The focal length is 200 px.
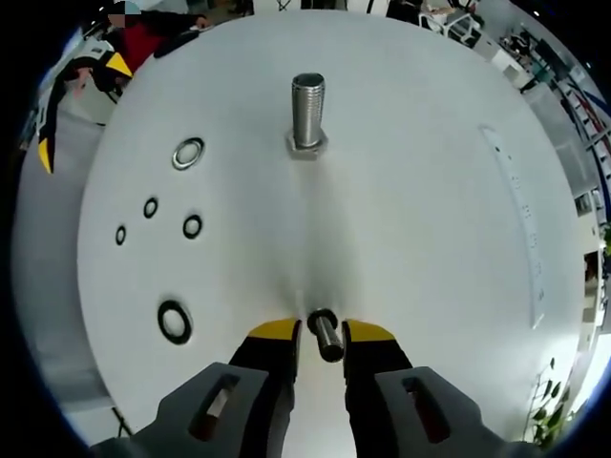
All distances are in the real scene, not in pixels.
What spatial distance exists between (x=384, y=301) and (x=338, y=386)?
71 mm

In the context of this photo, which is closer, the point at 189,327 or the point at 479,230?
the point at 189,327

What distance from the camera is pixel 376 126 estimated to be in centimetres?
16.0

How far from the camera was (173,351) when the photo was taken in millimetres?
111

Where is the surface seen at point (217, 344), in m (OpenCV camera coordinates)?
(-0.068, 0.079, 0.116)

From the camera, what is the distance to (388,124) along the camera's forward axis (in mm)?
162

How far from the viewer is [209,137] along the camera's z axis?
15.1cm

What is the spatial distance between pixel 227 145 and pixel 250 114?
0.131 feet

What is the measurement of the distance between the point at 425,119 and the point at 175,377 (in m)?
0.34

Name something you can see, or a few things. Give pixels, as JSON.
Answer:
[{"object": "small bolt", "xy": [326, 335]}]

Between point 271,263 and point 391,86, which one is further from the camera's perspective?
point 391,86

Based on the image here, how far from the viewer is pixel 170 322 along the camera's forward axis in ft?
0.38

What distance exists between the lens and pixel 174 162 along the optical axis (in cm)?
14.4

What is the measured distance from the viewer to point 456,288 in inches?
5.16

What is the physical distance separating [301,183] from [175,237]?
10.6 cm

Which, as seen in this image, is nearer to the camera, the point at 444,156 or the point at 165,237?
the point at 165,237

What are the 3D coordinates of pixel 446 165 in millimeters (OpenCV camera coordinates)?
(128, -65, 156)

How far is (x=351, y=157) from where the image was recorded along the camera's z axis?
0.15 metres
